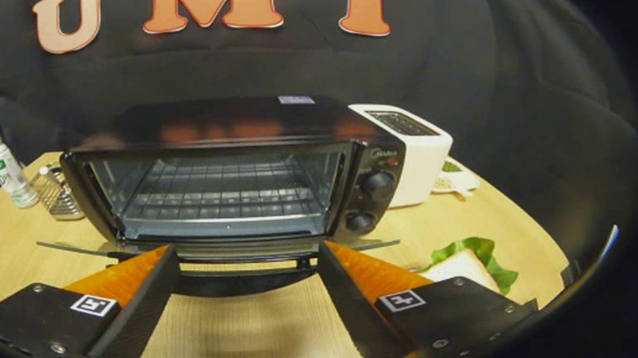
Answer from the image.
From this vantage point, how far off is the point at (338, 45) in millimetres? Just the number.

656

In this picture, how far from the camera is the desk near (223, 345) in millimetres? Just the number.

215

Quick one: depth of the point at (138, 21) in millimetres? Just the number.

437

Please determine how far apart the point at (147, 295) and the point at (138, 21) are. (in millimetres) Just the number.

704

